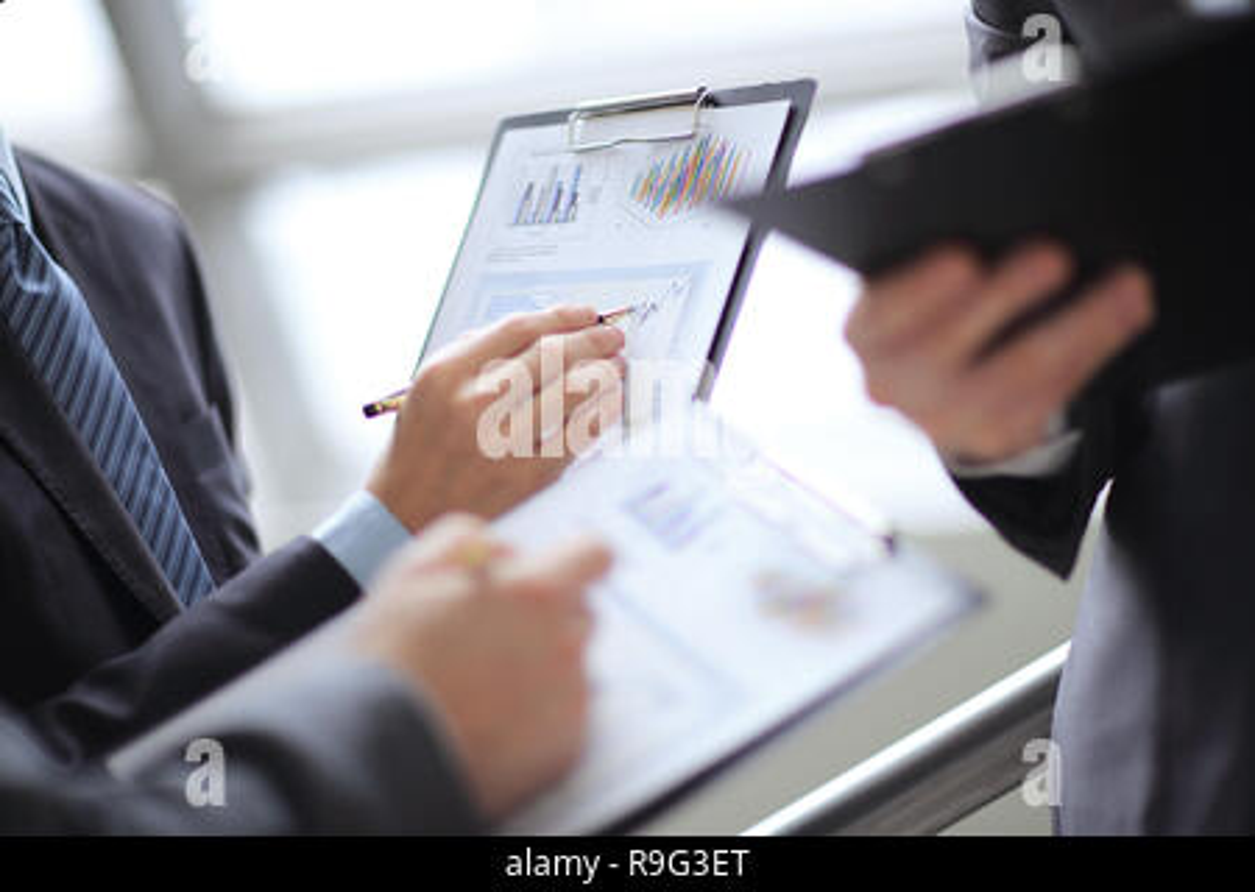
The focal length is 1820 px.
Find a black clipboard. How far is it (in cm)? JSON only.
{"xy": [651, 104], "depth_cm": 121.2}
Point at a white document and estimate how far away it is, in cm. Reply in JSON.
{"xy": [715, 611], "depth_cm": 85.3}
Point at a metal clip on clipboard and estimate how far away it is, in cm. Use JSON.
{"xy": [634, 107], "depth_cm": 122.0}
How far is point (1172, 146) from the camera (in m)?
0.812
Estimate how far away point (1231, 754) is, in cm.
93.4
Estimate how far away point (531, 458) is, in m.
1.048
